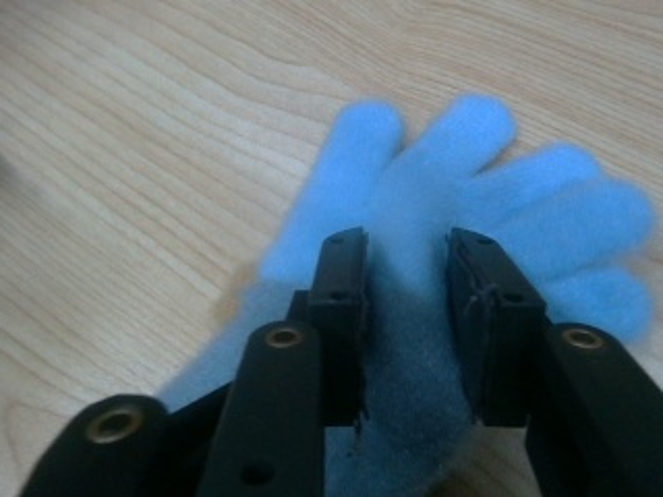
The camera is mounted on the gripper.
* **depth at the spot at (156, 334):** 0.122 m.
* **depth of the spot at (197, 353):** 0.116 m.
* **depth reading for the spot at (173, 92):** 0.157 m.
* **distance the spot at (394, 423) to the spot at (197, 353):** 0.056 m.
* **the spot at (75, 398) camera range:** 0.118 m.
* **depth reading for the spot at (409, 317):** 0.091 m.
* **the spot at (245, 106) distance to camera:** 0.150 m.
